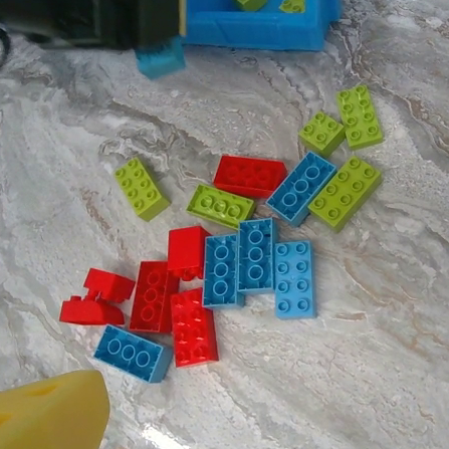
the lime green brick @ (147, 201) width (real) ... 3 centimetres
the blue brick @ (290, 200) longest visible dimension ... 7 centimetres
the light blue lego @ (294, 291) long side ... 6 centimetres
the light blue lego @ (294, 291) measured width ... 3 centimetres
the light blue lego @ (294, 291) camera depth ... 32 centimetres
